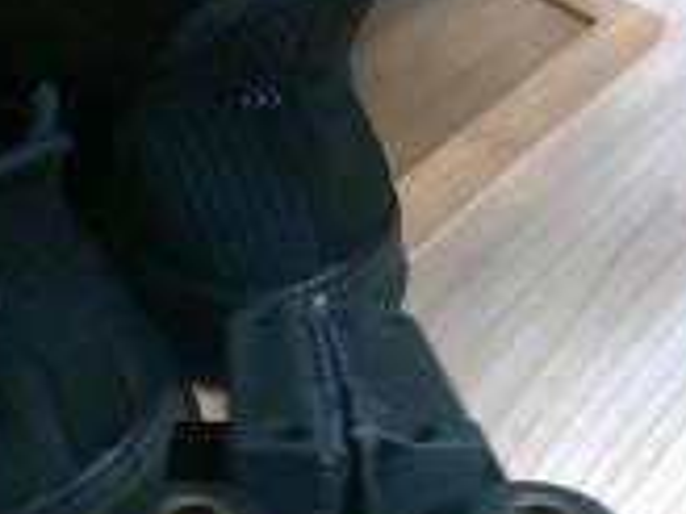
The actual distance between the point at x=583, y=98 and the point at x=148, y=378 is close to 23.6 centimetres.
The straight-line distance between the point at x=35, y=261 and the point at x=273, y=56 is 7.1 centimetres.
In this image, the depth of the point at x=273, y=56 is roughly 20.8 centimetres.
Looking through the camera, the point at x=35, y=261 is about 18.0 centimetres away.
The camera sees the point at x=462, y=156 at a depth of 34.1 centimetres.
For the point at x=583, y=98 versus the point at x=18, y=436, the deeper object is the point at x=583, y=98.
